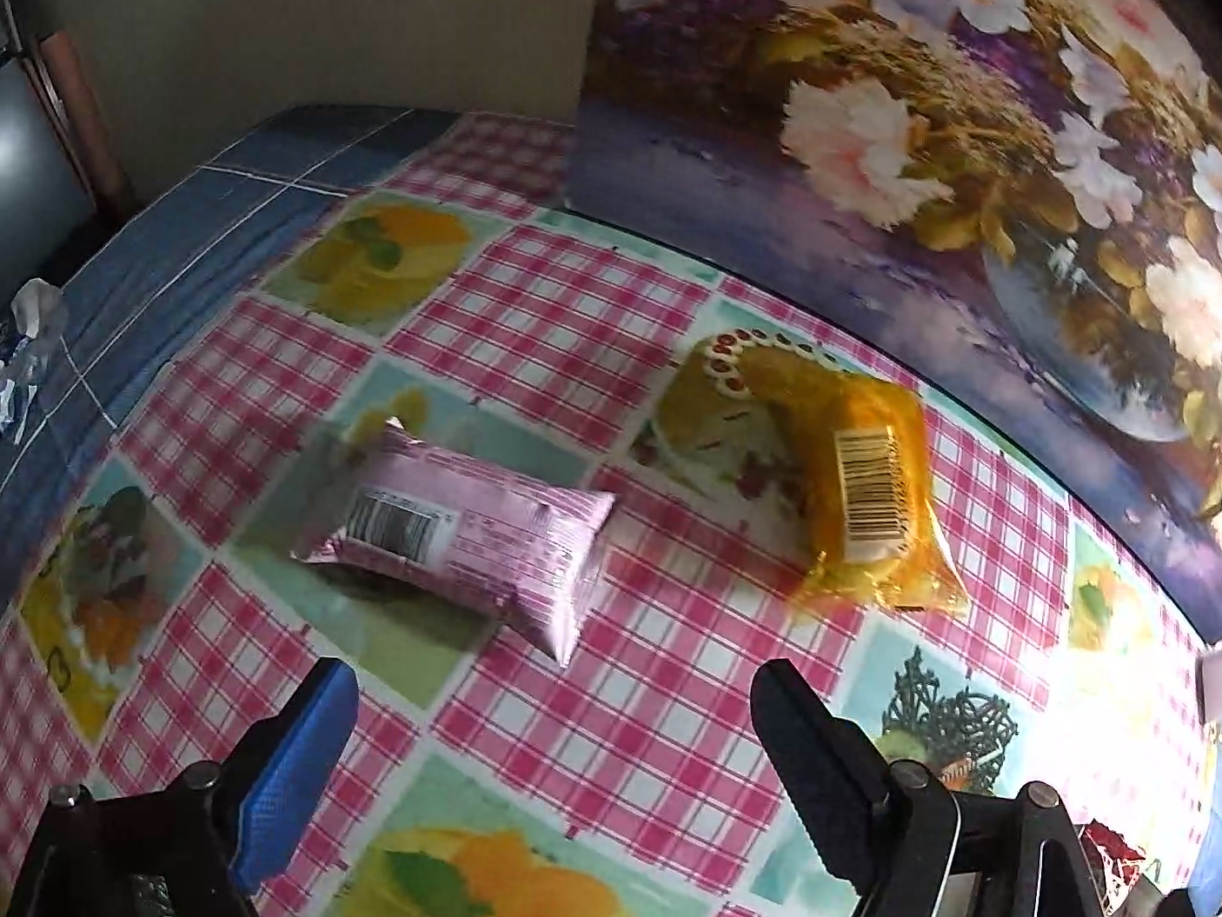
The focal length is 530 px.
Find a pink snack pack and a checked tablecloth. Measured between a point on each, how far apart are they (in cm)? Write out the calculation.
Pink snack pack: pixel (458, 534), depth ≈ 16.4 cm
Checked tablecloth: pixel (623, 740), depth ≈ 16.9 cm
Gap across the image ≈ 8.8 cm
Depth gap = 16.9 - 16.4 = 0.5 cm
Straight-line distance = √(gap across the image² + depth gap²) = √(8.8² + 0.5²) = 8.8 cm
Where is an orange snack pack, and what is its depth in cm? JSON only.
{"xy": [870, 488], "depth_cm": 15.5}
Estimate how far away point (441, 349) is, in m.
0.239
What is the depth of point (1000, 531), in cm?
19.2
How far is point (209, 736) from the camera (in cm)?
16.9
